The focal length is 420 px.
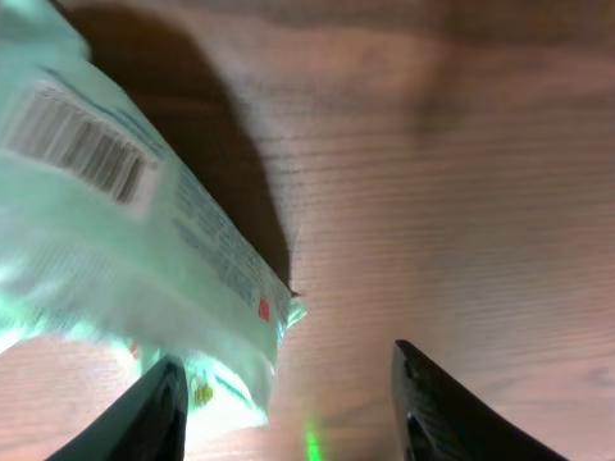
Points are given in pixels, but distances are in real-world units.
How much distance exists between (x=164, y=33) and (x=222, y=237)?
0.056 meters

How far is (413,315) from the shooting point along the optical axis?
199 mm

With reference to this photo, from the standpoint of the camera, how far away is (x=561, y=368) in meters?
0.283

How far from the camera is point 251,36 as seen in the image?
0.317 ft

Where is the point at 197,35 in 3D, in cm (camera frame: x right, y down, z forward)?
(-2.5, -4.5, 9.4)

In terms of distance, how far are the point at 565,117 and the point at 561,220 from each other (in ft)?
0.173

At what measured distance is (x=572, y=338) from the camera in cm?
25.3

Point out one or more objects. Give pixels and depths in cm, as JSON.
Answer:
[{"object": "barcode", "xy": [83, 147], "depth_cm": 8.1}]

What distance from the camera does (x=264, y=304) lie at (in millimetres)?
137

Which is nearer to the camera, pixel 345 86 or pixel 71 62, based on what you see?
pixel 71 62

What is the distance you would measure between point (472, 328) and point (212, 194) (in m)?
0.160

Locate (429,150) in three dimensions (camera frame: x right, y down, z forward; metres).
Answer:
(0.038, -0.025, 0.132)

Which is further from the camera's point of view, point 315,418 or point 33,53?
point 315,418

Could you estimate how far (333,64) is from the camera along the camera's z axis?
0.106m

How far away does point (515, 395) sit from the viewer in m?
0.301

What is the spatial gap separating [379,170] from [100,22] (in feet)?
0.285

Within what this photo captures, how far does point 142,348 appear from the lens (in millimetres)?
90

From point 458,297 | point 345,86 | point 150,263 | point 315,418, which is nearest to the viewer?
point 150,263
